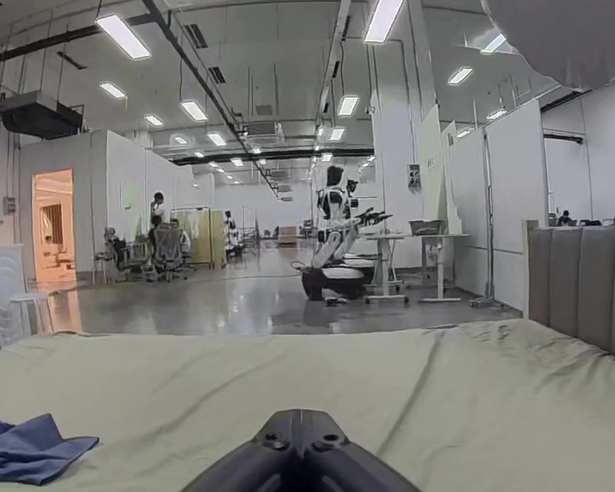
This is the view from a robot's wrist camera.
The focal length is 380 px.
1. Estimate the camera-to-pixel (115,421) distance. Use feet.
About 2.1 feet.
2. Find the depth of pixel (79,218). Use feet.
About 22.6 feet.
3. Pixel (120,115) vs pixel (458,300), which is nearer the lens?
Pixel (458,300).
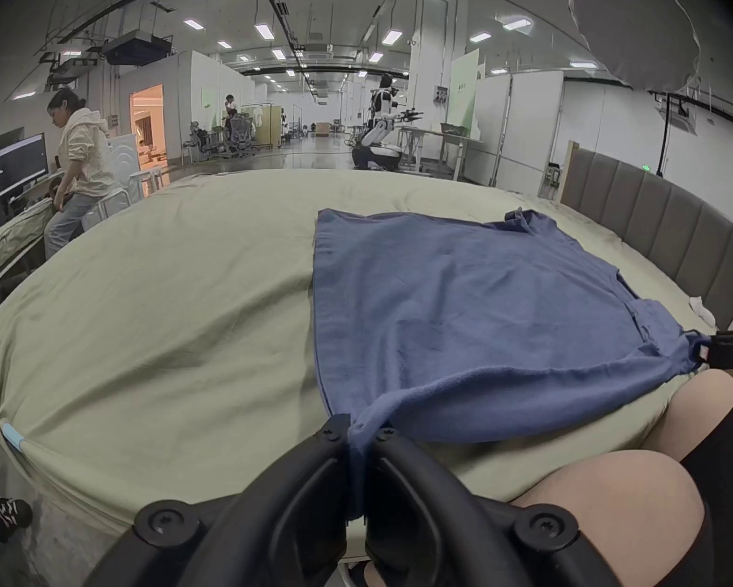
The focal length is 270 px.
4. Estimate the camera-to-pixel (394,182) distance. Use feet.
About 2.8 feet.
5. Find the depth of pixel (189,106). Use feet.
About 14.6 feet.
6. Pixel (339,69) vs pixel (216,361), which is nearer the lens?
Pixel (216,361).
